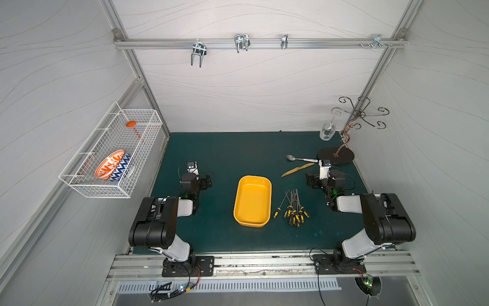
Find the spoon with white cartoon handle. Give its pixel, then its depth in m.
(288, 157), 1.095 m
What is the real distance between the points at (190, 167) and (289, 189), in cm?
50.8
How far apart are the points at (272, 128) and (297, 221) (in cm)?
62.6
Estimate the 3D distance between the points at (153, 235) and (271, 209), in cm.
51.6
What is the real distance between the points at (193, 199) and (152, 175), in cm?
49.3
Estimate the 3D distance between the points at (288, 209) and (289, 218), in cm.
4.1
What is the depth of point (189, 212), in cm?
67.7
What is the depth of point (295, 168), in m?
1.058
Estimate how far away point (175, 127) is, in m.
1.221
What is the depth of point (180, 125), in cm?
121.7
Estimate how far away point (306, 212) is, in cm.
88.3
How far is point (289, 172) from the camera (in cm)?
104.3
